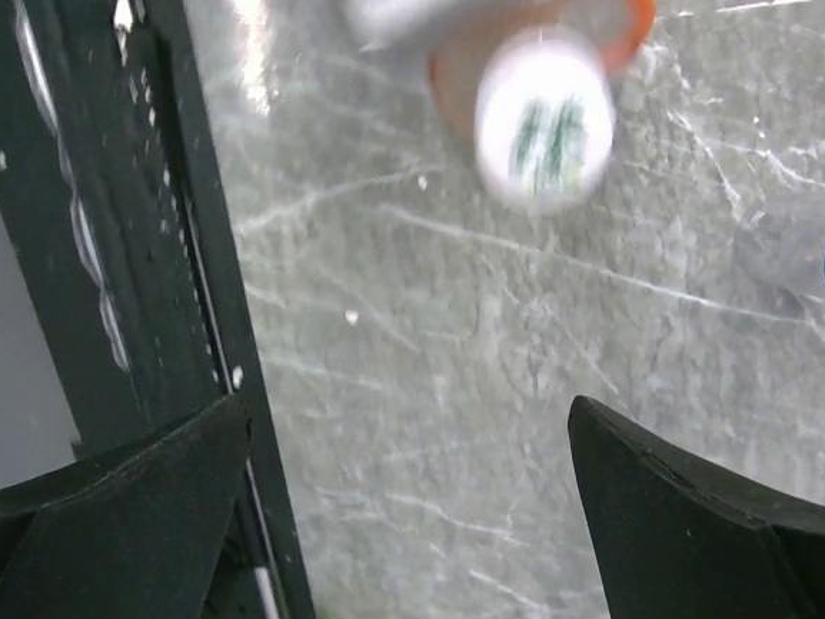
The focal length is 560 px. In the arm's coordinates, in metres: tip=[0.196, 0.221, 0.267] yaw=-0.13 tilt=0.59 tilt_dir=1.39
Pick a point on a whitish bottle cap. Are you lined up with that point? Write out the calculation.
Whitish bottle cap: pixel (545, 122)
Where the gripper would land: (409, 262)
Gap right in the picture ≈ 0.029 m
Gap up in the picture ≈ 0.070 m
Picture right, in the arm's axes = (cos(yaw), sin(yaw)) = (cos(-0.13), sin(-0.13)) = (0.992, -0.130)
Picture up, in the arm's axes = (-sin(yaw), cos(yaw)) = (0.130, 0.992)
Move = gap right · picture right + gap up · picture up = 0.029 · (0.992, -0.130) + 0.070 · (0.130, 0.992) = (0.038, 0.066) m
Target = tip + move = (0.196, 0.221) + (0.038, 0.066) = (0.234, 0.287) m
Distance to move = √(0.038² + 0.066²) = 0.076 m
Lined up (within 0.02 m)? 0.076 ≥ 0.02, so no
